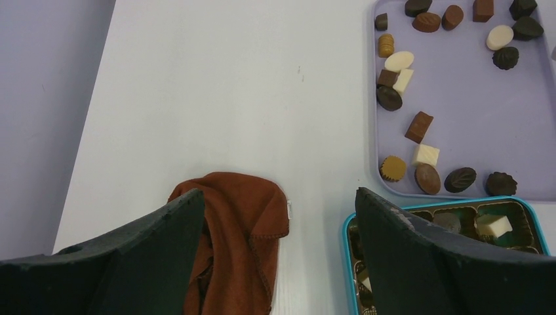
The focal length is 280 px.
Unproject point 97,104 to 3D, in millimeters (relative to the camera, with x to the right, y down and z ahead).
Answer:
(-288, -85, 438)

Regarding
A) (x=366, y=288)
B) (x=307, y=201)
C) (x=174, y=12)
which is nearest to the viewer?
(x=366, y=288)

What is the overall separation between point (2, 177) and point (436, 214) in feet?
1.686

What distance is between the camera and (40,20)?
40.9 centimetres

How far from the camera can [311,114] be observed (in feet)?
1.269

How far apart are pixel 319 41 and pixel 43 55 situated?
15.98 inches

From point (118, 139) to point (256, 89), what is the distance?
215mm

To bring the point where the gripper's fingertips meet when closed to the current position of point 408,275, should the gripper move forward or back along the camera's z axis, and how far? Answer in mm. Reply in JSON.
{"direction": "back", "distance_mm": 63}

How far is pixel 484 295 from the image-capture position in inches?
2.18

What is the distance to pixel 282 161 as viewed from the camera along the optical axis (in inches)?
14.61

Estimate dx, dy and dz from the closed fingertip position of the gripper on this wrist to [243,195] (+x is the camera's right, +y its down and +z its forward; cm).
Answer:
(-4.7, 2.8, 20.7)

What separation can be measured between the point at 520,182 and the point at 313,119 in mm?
255

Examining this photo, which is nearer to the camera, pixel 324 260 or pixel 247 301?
pixel 247 301

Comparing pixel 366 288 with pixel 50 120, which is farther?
pixel 50 120

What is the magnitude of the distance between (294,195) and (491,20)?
371 mm

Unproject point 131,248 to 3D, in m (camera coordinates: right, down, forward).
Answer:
(-0.041, 0.024, 0.076)

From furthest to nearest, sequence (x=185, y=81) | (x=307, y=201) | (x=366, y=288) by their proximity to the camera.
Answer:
(x=185, y=81)
(x=307, y=201)
(x=366, y=288)

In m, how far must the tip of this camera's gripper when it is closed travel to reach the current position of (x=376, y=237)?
0.055

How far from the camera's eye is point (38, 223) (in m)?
0.387

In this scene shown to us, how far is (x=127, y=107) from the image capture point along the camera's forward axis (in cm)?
42.9

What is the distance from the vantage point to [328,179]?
356 mm

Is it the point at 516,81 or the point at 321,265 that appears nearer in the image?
the point at 321,265

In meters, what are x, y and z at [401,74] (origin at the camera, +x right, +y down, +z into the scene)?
(0.155, -0.109, 0.367)

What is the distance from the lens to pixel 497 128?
0.348 metres

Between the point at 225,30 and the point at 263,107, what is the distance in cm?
15.6

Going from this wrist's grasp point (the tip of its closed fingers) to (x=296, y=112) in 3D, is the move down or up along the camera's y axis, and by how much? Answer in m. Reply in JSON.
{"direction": "up", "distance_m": 0.081}

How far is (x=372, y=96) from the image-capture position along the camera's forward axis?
38.4cm
